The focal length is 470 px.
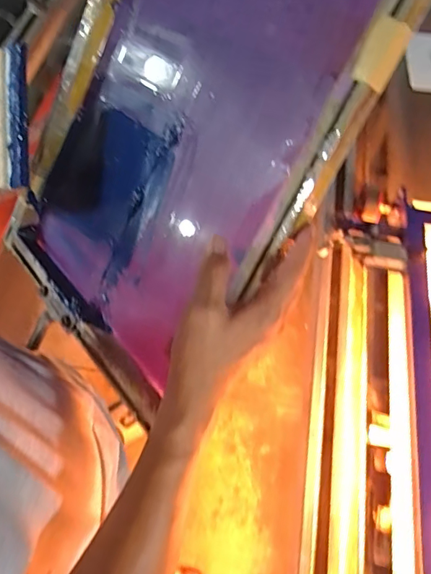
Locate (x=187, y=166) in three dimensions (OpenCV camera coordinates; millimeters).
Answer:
(-30, -128, 486)

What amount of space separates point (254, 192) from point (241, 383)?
1.061m

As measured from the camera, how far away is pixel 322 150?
1.183 feet

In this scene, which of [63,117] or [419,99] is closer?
[63,117]

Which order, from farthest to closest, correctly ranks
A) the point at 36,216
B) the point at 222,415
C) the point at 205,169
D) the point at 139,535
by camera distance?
the point at 222,415
the point at 36,216
the point at 205,169
the point at 139,535

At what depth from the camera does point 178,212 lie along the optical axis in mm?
488

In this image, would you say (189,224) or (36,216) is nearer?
(189,224)

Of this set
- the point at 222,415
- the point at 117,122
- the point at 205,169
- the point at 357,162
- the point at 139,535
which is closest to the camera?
the point at 139,535

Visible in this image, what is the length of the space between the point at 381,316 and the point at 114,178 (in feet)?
3.466

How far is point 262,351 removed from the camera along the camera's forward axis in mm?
1487

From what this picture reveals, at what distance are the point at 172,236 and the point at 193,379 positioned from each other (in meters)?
0.196

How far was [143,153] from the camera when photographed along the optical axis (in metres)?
0.519

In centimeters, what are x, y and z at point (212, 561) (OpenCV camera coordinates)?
(-0.8, 68.8, 128.2)

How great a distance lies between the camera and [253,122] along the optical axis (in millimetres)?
439

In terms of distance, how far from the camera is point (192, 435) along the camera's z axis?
0.342 meters

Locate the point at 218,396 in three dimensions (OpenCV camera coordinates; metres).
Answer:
(0.002, 0.078, 0.355)

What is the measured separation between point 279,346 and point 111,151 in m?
1.074

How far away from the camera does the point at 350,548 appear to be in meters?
0.593

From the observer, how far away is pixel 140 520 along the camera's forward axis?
328 mm

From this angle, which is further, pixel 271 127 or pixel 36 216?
pixel 36 216

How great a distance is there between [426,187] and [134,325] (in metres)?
0.922

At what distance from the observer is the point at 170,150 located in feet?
1.619

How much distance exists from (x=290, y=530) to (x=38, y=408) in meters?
1.082
